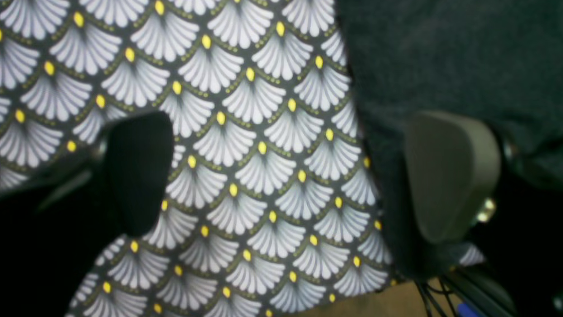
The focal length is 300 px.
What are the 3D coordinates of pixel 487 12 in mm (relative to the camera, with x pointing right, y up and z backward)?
(110, 77, -154)

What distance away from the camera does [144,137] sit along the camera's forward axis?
83mm

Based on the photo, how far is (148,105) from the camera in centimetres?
15.8

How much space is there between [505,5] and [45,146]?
0.822 ft

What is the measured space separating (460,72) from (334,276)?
13.3 cm

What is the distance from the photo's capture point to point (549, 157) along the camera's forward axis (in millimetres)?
164

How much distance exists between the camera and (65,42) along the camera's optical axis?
15.0 centimetres

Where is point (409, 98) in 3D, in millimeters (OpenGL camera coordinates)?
(68, 32, -158)

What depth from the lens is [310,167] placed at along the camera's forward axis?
0.166 metres

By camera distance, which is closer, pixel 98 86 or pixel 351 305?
pixel 98 86

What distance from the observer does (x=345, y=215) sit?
173 mm

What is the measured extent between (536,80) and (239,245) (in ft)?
0.613

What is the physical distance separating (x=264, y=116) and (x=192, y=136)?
4.0 centimetres

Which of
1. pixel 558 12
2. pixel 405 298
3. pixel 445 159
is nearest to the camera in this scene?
pixel 445 159

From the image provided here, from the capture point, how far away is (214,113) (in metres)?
0.160

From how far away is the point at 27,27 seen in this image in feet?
0.484

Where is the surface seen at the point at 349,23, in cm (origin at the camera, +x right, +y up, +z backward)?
(3.6, 7.0, -15.4)

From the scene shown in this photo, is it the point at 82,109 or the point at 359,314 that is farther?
the point at 359,314

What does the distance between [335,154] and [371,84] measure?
1.65 inches

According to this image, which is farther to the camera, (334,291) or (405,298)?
(405,298)

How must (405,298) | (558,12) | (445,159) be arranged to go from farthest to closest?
(405,298), (558,12), (445,159)

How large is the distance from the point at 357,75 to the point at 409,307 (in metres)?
1.103

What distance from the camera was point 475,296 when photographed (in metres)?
0.354
